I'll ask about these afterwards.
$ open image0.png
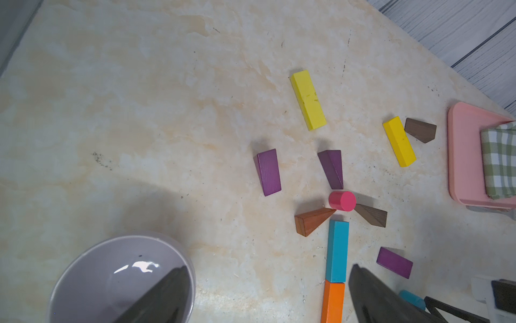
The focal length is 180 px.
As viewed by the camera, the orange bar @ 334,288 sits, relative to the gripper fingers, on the right.
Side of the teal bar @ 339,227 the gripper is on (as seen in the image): left
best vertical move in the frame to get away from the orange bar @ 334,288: up
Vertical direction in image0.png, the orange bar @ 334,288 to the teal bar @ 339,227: up.
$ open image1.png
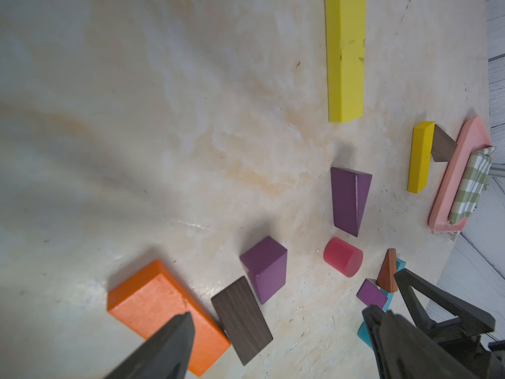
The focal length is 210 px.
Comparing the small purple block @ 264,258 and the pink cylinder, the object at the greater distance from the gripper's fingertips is the pink cylinder.
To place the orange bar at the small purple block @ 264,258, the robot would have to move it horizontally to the right in the image.
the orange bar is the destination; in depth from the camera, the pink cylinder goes closer
